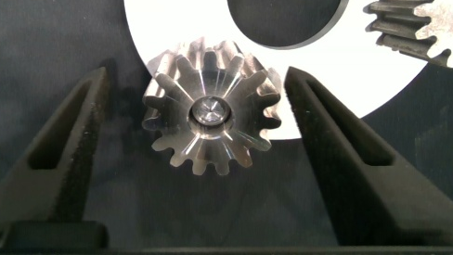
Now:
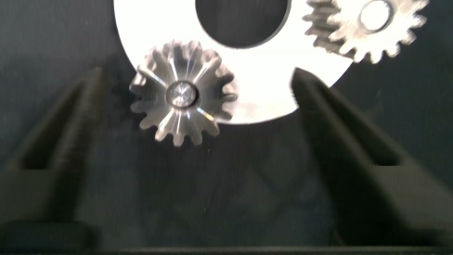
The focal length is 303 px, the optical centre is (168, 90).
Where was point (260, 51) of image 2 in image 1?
[307, 52]
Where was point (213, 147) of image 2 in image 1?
[239, 167]
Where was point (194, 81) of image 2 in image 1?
[225, 95]
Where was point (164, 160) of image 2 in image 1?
[177, 181]
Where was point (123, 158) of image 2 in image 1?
[132, 176]
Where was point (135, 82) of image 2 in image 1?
[151, 91]
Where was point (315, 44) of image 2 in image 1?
[379, 43]
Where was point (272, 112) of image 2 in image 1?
hidden
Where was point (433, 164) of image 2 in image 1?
out of view
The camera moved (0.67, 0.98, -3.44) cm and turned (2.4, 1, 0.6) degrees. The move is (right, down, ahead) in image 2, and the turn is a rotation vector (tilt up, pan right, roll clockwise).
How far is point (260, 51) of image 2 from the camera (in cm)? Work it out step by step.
In image 1: (307, 52)
Lens distortion: small
With the camera's turn undone = (307, 52) rotated by (-2.4, -1, -0.6) degrees = (300, 64)
Parallax in x = 300 - 260 = 40 px
Pixels from centre = 300 - 168 = 132 px
Depth = (focal length * move right - pixels from centre * move ahead) / parallax = (303 * 0.67 - 132 * (-3.44)) / 40 = (203.01 - (-454.08)) / 40 = 657.09 / 40 = 16.4 cm
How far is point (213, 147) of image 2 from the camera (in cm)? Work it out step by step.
In image 1: (239, 167)
Lens distortion: small
With the camera's turn undone = (239, 167) rotated by (-2.4, -1, -0.6) degrees = (235, 180)
Parallax in y = 180 - 147 = 33 px
Pixels from centre = 180 - 90 = 90 px
Depth = (focal length * move down - pixels from centre * move ahead) / parallax = (303 * 0.98 - 90 * (-3.44)) / 33 = (296.94 - (-309.6)) / 33 = 606.54 / 33 = 18.4 cm
